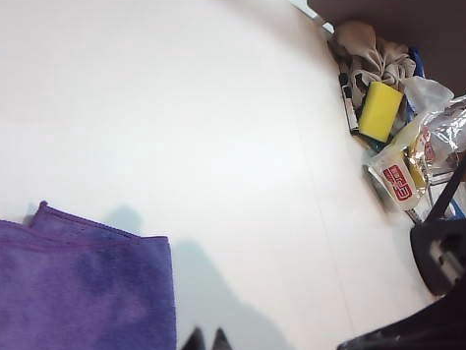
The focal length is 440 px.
[INFO] the yellow sponge maximum length: 10.5 centimeters
[INFO] the cloth at (71, 319) camera distance: 29.2 centimeters
[INFO] the yellow sponge at (383, 99) / the cloth at (71, 319) distance: 72.8 centimeters
